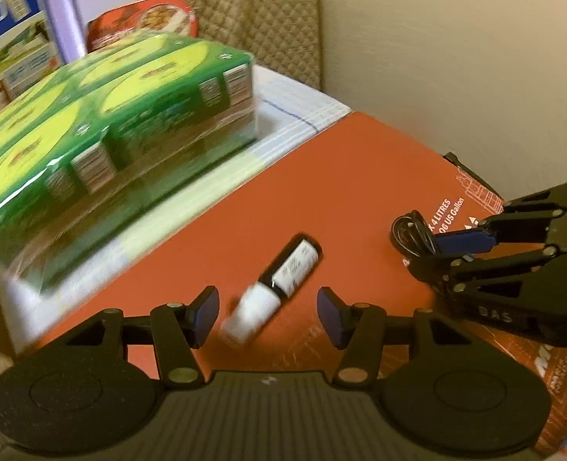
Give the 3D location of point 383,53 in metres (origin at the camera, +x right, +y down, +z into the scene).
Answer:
(0.287, -0.493, 0.668)

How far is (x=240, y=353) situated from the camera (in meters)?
0.17

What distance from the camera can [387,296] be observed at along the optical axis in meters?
0.20

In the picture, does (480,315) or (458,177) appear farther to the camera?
(458,177)

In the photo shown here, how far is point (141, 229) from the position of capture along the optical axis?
22.4 cm

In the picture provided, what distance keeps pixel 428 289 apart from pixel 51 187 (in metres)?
0.28

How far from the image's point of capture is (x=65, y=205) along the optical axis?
0.530 ft

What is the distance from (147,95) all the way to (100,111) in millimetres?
39

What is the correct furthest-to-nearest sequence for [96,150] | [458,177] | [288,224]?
[458,177], [288,224], [96,150]

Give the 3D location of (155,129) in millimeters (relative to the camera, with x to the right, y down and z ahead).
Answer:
(-93, -73, 187)

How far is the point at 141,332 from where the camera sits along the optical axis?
0.09 meters

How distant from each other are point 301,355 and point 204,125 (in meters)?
0.19

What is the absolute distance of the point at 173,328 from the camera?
0.08 m

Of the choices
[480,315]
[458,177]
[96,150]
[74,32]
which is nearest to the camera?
[480,315]

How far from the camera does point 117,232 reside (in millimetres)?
221

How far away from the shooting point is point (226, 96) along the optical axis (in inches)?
8.56

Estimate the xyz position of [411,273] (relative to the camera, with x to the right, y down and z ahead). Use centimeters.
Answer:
(9.7, 3.3, 20.3)

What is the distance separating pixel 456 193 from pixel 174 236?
0.875 feet

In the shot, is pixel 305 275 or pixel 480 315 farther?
pixel 305 275

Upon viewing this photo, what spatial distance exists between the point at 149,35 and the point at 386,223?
0.34m

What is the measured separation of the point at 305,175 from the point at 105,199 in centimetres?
17.4

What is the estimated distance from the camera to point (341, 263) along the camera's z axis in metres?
0.21
